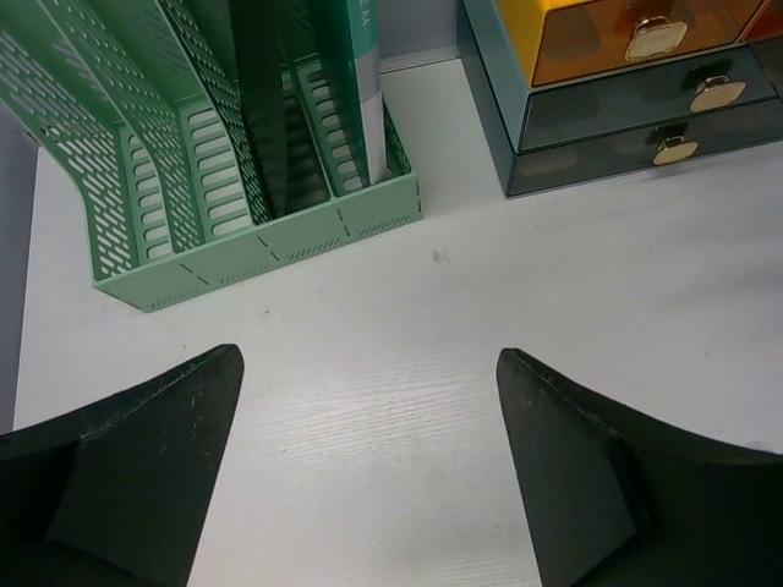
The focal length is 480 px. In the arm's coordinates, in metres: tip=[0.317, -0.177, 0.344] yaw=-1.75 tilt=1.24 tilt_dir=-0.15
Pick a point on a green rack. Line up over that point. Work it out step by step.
Green rack: pixel (135, 109)
Going straight down, the gripper lands at: (409, 439)
Gap right in the picture ≈ -0.261 m
Gap up in the picture ≈ 0.303 m
Picture right, in the arm's axes = (cos(yaw), sin(yaw)) = (cos(-1.75), sin(-1.75)) = (-0.178, -0.984)
Picture up, in the arm's axes = (-sin(yaw), cos(yaw)) = (0.984, -0.178)
Move = gap right × picture right + gap up × picture up = -0.261 × (-0.178, -0.984) + 0.303 × (0.984, -0.178) = (0.345, 0.203) m
Target = tip + move = (0.317, -0.177) + (0.345, 0.203) = (0.662, 0.026) m
Distance to move = √(0.345² + 0.203²) = 0.400 m
Lined up before the move (within 0.02 m)? 0.400 ≥ 0.02, so no
